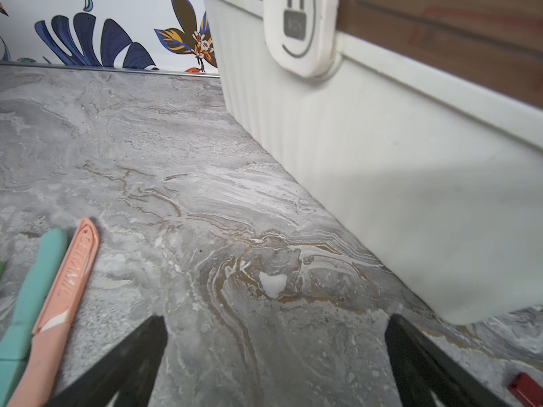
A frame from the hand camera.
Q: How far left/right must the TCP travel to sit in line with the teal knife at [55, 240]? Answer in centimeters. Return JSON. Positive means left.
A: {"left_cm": 18.1}
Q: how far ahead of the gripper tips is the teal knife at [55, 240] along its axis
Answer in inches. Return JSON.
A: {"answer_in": 3.4}
